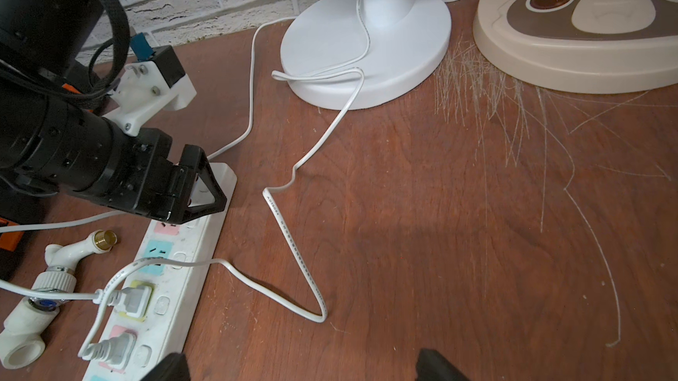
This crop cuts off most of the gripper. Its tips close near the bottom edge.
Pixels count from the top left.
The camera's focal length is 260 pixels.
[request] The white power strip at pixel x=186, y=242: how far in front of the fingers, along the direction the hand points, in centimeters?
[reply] Depth-wise, along the approach, the white power strip at pixel x=186, y=242 lies in front of the fingers by 16.6 centimeters.
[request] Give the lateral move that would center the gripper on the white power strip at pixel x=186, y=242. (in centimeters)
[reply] Seen from the wrist camera, the white power strip at pixel x=186, y=242 is offset from the fingertips by 12.6 centimeters to the left.
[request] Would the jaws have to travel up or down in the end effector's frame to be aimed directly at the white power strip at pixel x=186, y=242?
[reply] For pointing at the white power strip at pixel x=186, y=242, the required vertical shift in gripper coordinates is down.
